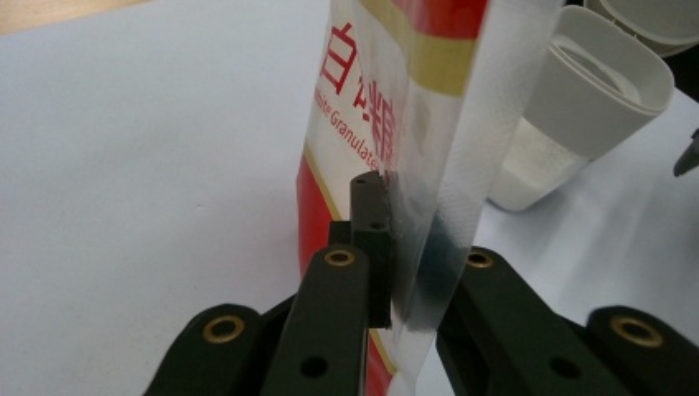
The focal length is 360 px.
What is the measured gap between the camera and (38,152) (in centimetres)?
18.1

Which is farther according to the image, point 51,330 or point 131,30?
point 131,30

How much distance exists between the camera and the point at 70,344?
0.145 m

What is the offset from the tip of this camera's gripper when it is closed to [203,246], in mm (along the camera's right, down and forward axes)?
(-84, 23, 69)

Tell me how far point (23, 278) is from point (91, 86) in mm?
116

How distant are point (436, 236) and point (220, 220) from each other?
15.1cm

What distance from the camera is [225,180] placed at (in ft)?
0.666

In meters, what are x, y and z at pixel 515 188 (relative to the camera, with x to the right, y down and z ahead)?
(0.107, -0.006, 0.230)

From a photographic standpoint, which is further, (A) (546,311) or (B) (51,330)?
(B) (51,330)

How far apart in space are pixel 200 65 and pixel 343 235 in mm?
206

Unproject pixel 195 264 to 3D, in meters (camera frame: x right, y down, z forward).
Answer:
(-0.076, 0.033, 0.175)

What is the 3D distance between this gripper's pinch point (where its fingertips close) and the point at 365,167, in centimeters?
2.1

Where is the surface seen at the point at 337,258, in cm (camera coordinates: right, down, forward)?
(-0.3, 1.3, 7.8)

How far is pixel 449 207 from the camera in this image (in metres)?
0.061

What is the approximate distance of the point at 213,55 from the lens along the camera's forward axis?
0.251 m

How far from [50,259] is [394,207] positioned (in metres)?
0.163

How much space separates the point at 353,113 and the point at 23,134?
178 mm

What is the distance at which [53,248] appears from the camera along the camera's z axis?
0.161 m

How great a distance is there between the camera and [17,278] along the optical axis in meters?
0.152

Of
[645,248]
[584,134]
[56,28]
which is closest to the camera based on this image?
[584,134]

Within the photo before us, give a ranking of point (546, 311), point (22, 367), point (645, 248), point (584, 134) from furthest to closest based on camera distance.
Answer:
point (645, 248), point (584, 134), point (22, 367), point (546, 311)

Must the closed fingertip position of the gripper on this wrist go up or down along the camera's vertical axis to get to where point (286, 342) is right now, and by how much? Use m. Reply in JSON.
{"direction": "down", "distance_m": 0.020}

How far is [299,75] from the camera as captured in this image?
0.868 feet

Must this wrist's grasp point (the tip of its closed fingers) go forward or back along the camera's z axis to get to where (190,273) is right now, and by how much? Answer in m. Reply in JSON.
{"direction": "forward", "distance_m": 0.061}

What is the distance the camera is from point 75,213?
0.171m

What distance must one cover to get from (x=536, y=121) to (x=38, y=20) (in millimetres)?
335

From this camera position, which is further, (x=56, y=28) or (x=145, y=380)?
(x=56, y=28)
